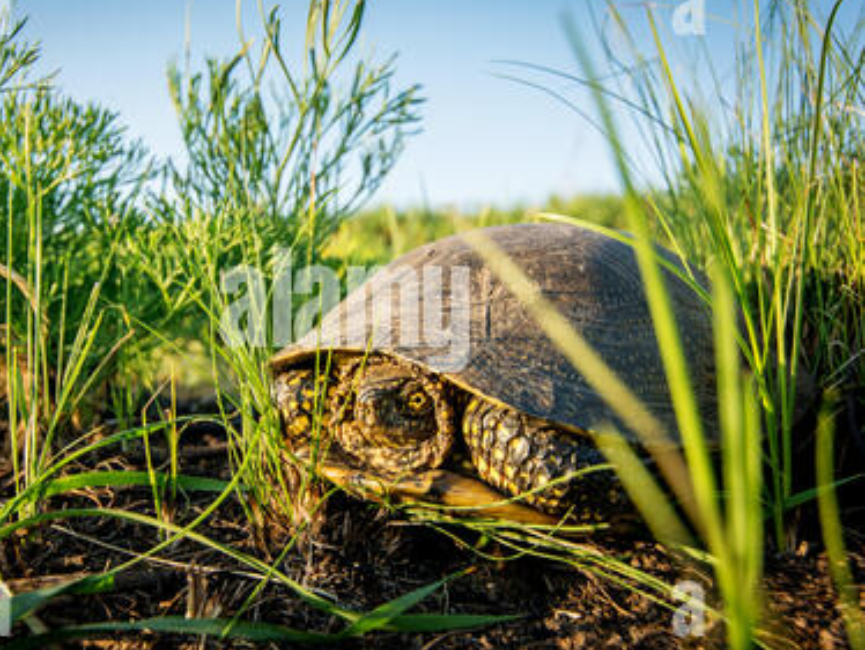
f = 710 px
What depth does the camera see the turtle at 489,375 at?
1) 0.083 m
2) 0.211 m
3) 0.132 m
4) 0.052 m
2
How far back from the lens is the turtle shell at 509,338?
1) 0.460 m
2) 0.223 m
2
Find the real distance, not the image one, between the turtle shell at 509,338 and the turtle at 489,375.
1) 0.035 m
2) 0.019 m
2
